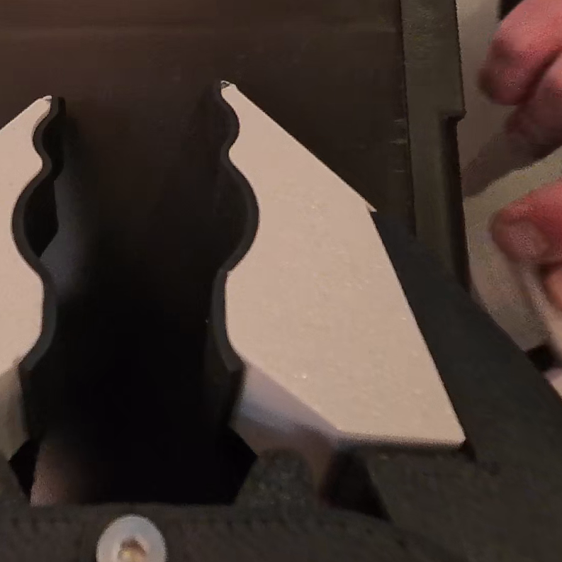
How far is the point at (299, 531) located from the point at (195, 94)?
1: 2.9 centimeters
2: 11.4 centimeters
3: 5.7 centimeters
2
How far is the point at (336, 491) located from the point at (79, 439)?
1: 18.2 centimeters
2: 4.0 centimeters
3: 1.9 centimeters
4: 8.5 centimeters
4
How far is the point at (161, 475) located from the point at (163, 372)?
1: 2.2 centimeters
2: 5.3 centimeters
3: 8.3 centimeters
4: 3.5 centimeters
1
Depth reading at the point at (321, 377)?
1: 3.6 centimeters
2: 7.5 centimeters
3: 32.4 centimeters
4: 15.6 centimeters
2
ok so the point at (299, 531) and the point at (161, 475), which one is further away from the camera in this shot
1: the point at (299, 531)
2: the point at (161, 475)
2
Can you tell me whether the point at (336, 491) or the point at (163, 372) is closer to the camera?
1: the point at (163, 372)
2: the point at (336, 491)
2
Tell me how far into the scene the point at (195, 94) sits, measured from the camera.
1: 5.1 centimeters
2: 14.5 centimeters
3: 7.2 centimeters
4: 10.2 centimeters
2
